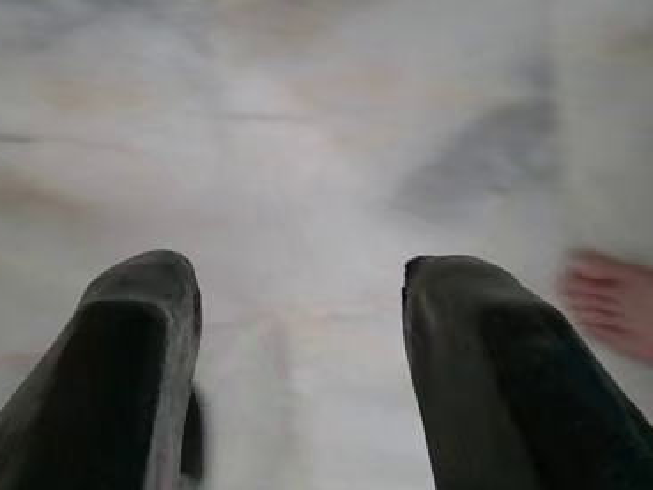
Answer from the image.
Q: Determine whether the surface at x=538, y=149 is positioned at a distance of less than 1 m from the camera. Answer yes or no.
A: Yes
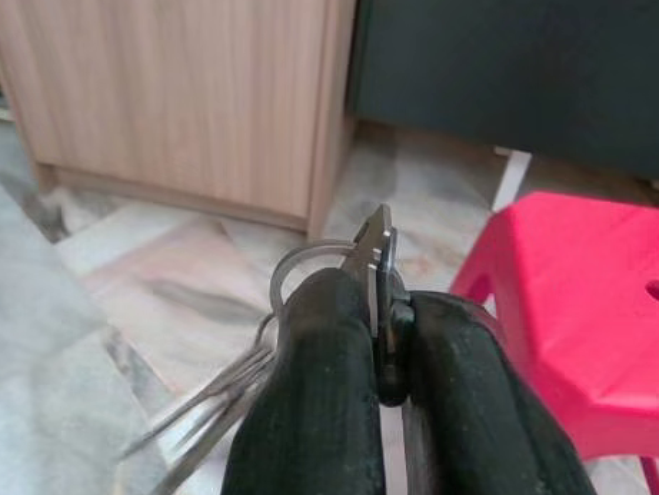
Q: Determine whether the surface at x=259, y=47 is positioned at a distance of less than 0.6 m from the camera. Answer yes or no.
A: No
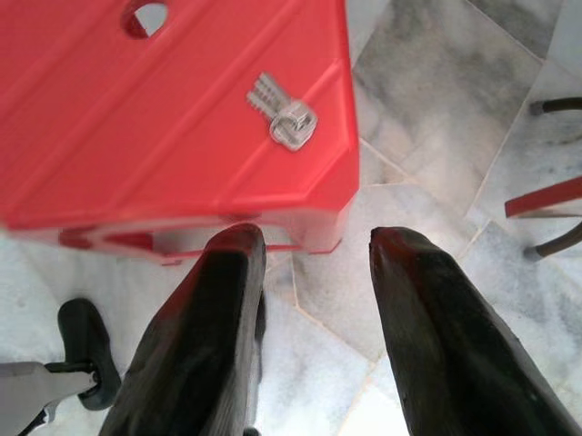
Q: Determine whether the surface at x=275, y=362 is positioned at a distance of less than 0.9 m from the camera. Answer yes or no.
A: Yes
